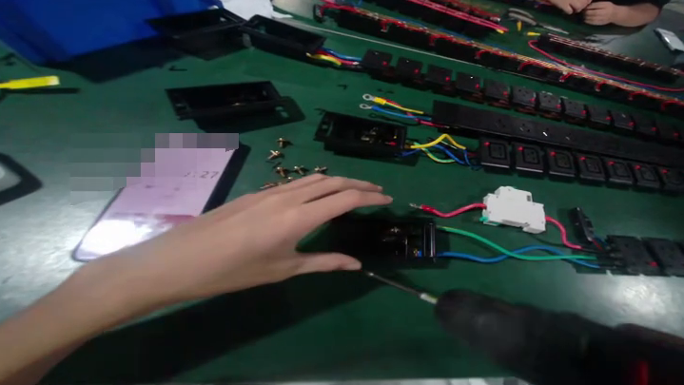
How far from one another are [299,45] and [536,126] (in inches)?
16.65

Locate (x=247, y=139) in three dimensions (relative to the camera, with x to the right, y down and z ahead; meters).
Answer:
(-0.111, -0.088, 0.406)

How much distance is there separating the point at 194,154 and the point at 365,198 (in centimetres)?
24.3

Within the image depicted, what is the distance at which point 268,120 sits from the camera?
1.376 ft

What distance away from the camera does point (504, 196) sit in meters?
0.35

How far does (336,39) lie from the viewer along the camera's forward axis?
0.53 meters

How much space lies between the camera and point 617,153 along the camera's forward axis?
14.55 inches

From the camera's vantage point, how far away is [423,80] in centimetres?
44.3

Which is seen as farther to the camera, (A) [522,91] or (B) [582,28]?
(B) [582,28]

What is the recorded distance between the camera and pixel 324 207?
8.75 inches

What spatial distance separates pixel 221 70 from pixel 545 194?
527mm

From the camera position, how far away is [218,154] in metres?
0.39

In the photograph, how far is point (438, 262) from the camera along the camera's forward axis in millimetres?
332

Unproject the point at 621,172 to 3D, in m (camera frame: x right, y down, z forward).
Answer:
(0.420, -0.028, 0.355)

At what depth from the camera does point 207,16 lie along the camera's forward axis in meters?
0.49

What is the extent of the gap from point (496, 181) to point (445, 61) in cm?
35.3

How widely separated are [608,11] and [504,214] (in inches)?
36.14

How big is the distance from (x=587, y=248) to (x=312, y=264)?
1.130 ft

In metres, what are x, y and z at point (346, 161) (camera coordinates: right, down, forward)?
(0.006, -0.052, 0.393)

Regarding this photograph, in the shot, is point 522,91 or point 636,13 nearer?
point 522,91
